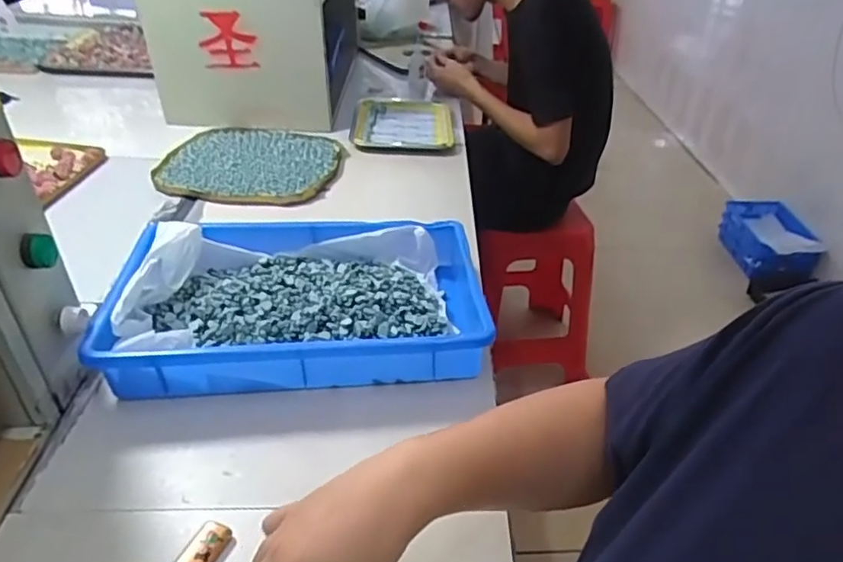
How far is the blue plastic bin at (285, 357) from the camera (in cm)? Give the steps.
Opposite edges: (84, 336), (495, 328)
Actual size ≈ 43.7 cm
Size in the image = sqrt((495 - 84)^2 + (336 - 328)^2) = 411 px
Focal length ≈ 600 px
Distance = focal length * actual size / size in the image = 600 * 43.7 / 411 = 63.8 cm
